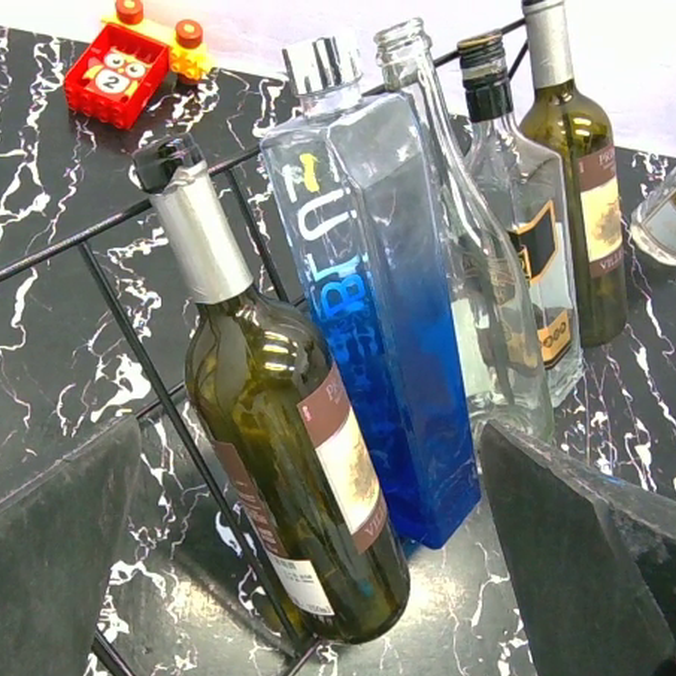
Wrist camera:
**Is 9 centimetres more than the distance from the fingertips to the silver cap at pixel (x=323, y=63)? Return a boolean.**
false

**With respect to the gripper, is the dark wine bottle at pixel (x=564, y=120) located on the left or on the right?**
right

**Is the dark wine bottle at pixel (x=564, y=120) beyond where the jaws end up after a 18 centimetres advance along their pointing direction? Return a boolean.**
true

